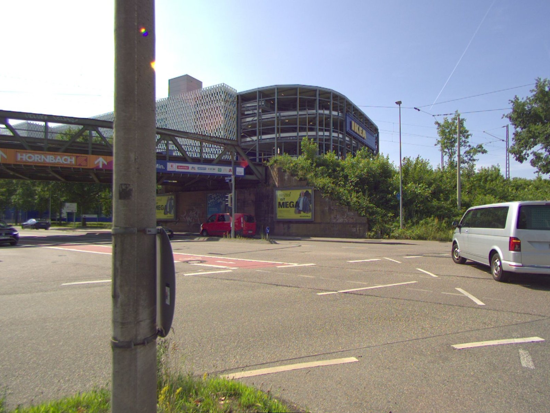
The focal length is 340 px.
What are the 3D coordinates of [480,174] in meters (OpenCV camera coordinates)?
(23.85, -3.55, 39.04)

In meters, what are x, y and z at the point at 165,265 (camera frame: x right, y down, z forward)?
(-3.54, 1.85, 11.04)

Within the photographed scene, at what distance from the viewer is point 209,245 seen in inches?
707

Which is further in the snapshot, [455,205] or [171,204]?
[171,204]

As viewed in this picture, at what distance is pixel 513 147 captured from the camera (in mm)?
42133

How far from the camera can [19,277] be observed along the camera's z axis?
8.76 meters

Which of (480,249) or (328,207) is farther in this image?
(328,207)

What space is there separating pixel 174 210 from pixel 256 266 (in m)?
28.4

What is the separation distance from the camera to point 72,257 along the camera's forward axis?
1340 centimetres

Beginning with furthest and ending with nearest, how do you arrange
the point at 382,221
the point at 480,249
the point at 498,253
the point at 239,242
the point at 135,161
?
the point at 382,221, the point at 239,242, the point at 480,249, the point at 498,253, the point at 135,161

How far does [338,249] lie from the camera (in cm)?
1620

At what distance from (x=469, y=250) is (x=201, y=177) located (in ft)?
92.2

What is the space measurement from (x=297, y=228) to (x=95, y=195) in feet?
138

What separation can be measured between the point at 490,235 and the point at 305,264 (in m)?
5.20

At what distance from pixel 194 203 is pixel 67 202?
29.0 m

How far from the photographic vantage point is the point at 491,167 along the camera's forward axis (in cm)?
4446

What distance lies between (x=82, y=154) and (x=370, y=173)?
76.2 ft

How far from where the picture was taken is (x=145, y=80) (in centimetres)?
183

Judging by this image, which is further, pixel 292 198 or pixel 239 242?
pixel 292 198

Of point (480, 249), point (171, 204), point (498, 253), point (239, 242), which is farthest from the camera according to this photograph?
point (171, 204)

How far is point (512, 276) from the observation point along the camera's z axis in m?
8.66

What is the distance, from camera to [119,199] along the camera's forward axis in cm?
177

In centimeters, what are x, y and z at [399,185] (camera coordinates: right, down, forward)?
(974, -158, 2625)
